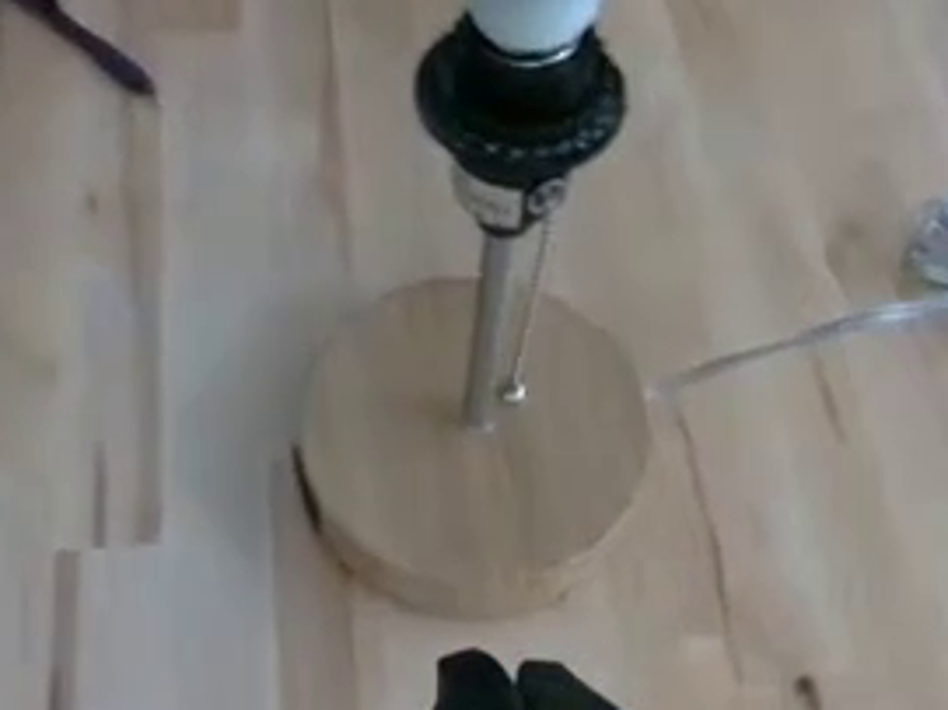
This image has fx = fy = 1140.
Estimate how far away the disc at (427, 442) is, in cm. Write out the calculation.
Actual span ≈ 13.2 cm
Edges: (306, 419), (639, 482)
Apparent span = √((639 − 306)² + (482 − 419)²) = 339 px
Depth = focal length × actual span ÷ apparent span = 1140 × 13.2 ÷ 339 = 44.4 cm
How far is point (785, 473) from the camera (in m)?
0.47
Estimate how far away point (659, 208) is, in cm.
53.4
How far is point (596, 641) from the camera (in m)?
0.44
